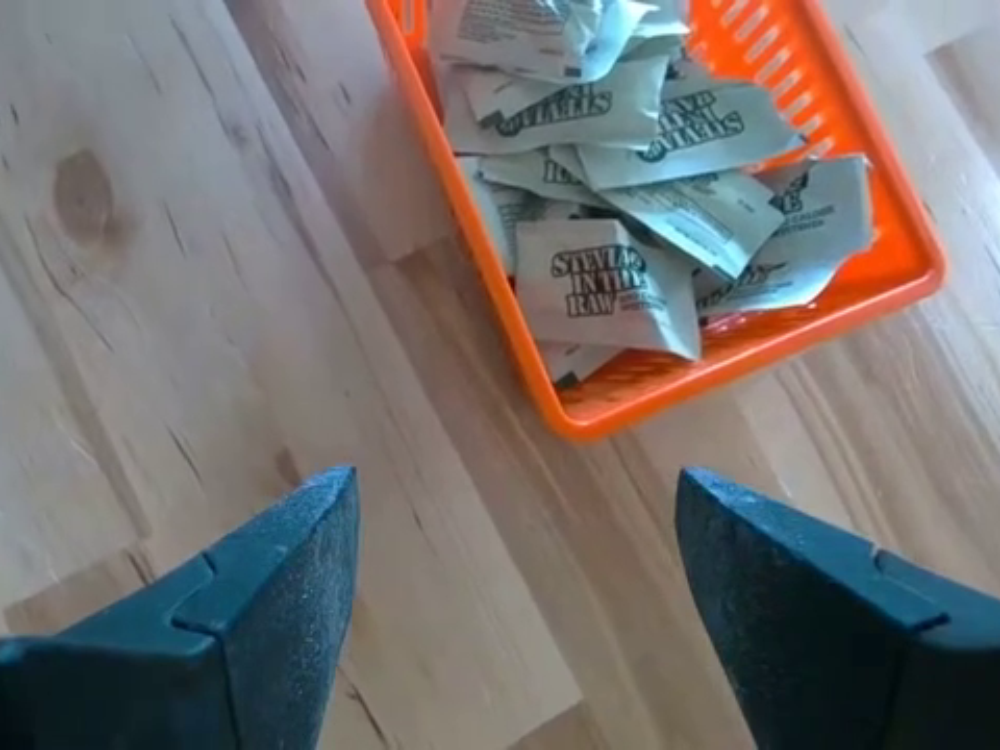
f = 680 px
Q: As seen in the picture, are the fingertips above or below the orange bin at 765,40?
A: below
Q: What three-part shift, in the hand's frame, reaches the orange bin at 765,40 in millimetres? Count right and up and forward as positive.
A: [+75, +78, +117]
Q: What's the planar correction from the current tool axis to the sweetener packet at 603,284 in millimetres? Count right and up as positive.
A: [+28, +15]
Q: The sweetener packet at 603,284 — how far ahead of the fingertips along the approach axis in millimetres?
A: 86
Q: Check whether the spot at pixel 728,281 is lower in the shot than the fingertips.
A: no
